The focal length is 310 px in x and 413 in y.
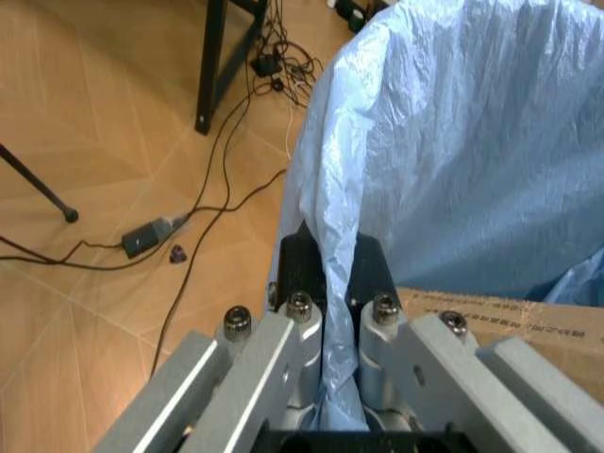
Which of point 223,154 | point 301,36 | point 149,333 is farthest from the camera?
point 301,36

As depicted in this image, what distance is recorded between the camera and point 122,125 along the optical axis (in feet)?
3.70

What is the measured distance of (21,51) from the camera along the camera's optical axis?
111.6 cm

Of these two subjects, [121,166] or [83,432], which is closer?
[83,432]

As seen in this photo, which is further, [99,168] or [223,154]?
[223,154]

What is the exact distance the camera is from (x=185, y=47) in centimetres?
146.3

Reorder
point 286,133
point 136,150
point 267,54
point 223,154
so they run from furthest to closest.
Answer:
point 267,54 → point 286,133 → point 223,154 → point 136,150

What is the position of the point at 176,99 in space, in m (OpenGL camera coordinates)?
(-0.527, 0.409, -1.281)

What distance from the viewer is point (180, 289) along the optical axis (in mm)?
926

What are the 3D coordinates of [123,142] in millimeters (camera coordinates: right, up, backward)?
(-640, 233, -1091)

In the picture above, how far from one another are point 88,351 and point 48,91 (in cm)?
76.5

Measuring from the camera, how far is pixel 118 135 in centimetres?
109.7

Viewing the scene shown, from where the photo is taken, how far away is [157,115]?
120.6cm

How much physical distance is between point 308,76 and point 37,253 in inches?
53.57

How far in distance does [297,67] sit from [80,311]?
1.37m

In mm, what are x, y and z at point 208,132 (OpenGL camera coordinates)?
(-381, 297, -1249)

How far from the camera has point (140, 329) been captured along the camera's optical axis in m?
0.83

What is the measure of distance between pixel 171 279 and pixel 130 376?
0.746ft

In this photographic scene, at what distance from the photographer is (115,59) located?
1.26m

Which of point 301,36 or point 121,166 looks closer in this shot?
point 121,166

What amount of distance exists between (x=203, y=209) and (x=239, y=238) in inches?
5.84

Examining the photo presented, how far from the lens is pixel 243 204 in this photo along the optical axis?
1.16 m

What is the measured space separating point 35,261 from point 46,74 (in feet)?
2.00
